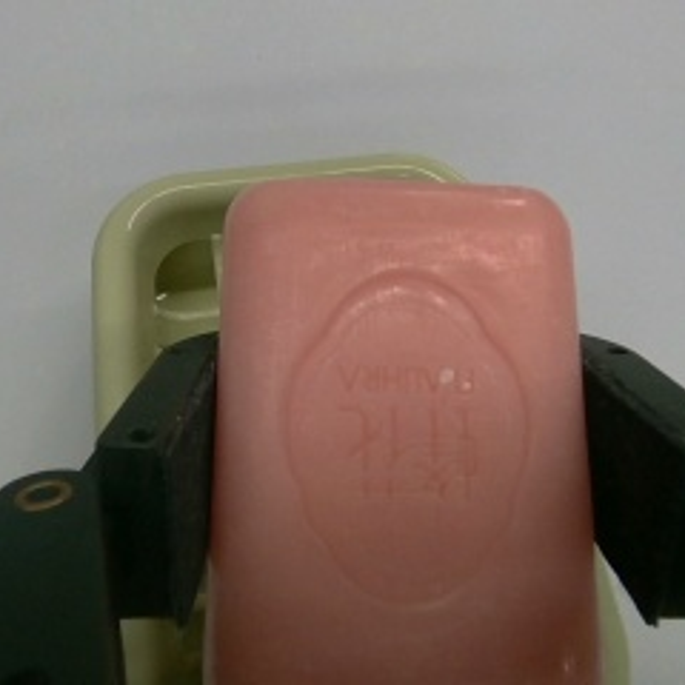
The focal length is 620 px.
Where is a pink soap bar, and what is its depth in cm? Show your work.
Location: (403, 563)
Edge pixels: (218, 432), (583, 432)
Apparent size = 583 − 218 = 365 px
Actual size ≈ 4.9 cm
Depth = focal length × actual size / apparent size = 620 × 4.9 / 365 = 8.3 cm
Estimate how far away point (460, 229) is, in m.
0.086
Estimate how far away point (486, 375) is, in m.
0.081
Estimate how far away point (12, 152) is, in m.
0.168
